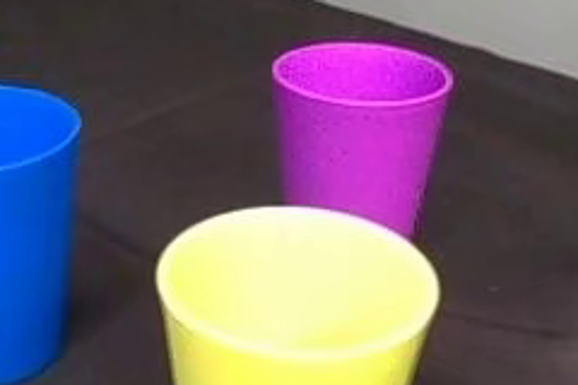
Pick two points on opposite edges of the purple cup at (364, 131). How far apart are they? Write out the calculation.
Physical size ≈ 5.6 cm
Edge pixels: (278, 109), (434, 150)
Size in pixels = √((434 − 278)² + (150 − 109)²) = 161 px
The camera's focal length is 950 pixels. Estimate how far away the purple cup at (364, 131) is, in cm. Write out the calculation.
Distance from the camera = focal length × physical size ÷ size in pixels = 950 × 5.6 ÷ 161 = 33.0 cm
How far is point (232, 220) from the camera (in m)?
0.242
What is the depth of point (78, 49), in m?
0.580
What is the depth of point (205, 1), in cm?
68.5
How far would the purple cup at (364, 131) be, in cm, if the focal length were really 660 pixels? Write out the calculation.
Distance from the camera = focal length × physical size ÷ size in pixels = 660 × 5.6 ÷ 161 = 23.0 cm
